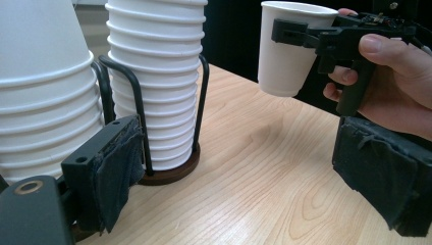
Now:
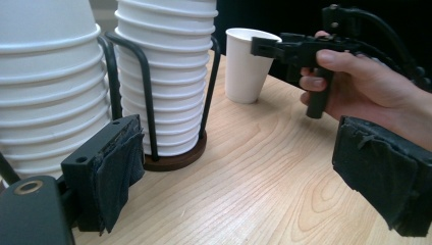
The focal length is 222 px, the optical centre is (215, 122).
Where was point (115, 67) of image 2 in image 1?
[108, 91]
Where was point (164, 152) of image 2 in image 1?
[158, 167]
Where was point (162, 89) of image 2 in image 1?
[154, 107]
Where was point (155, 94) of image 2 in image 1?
[147, 112]
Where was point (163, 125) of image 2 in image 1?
[156, 140]
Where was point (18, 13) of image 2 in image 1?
[18, 51]
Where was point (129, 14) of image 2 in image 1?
[121, 40]
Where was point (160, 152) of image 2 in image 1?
[154, 167]
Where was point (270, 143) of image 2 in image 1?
[262, 153]
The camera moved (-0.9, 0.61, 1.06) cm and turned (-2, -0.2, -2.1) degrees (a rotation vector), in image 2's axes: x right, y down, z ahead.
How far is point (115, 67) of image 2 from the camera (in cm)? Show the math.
Match in image 1: (108, 91)
Lens distortion: small
With the camera's turn undone = (108, 91) rotated by (2, 0.2, 2.1) degrees = (110, 79)
Shift in y = 79 − 67 = 12 px
Pixels from centre = 79 − 122 = -43 px
Depth = (focal length × move down − pixels from centre × move ahead) ÷ shift = (222 × 0.61 − (-43) × 1.06) ÷ 12 = (135.42 − (-45.58)) ÷ 12 = 181 ÷ 12 = 15.1 cm
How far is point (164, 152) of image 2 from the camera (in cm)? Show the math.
Match in image 1: (158, 167)
Lens distortion: small
With the camera's turn undone = (158, 167) rotated by (2, 0.2, 2.1) degrees = (158, 157)
Shift in x = 158 − 164 = -6 px, too small to triangulate
Estimated depth ≈ 23.4 cm
